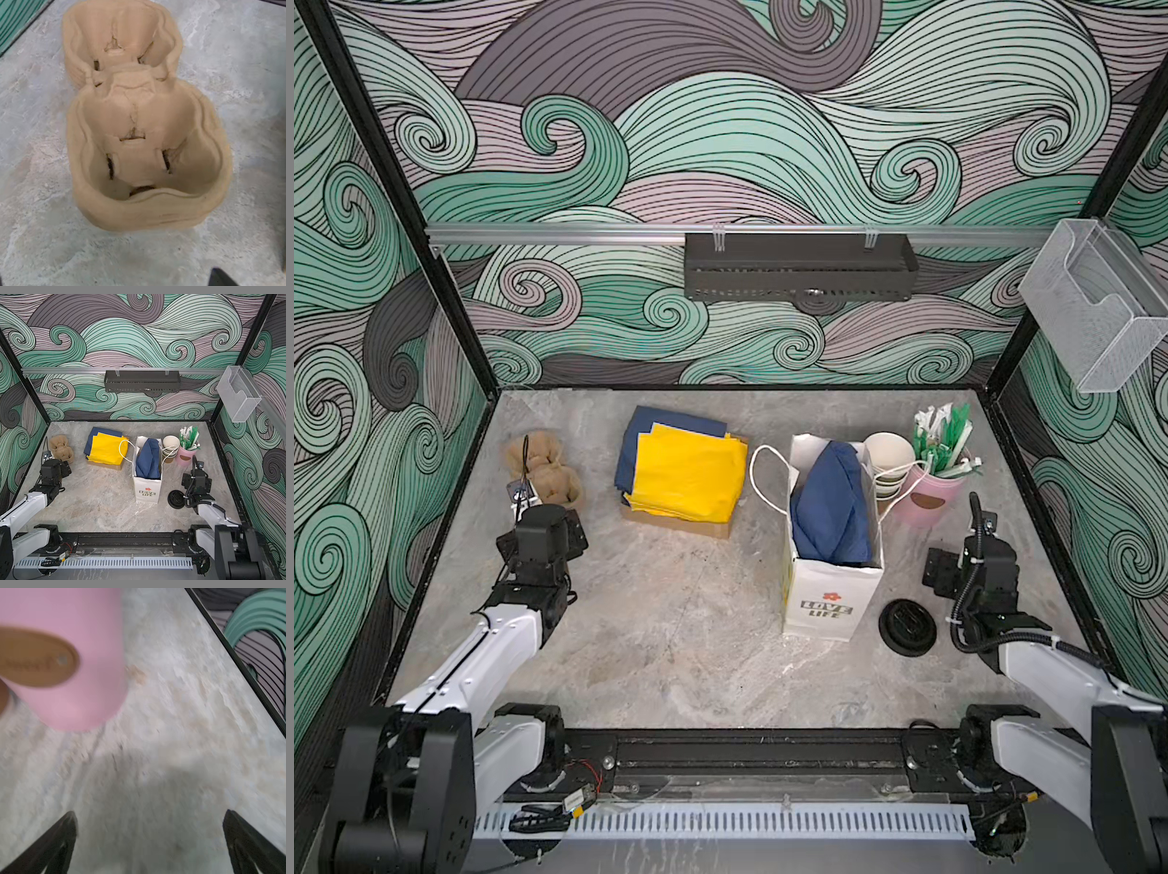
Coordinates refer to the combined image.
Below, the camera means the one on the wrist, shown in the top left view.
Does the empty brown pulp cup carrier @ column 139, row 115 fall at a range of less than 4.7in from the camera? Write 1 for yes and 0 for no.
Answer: 0
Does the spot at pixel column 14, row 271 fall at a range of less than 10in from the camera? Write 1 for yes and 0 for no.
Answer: 1
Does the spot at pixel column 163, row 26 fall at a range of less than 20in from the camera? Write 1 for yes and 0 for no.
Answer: 1
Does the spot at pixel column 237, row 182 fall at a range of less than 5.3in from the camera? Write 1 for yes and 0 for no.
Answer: 0
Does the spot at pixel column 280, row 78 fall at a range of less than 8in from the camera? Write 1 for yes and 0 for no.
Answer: 0
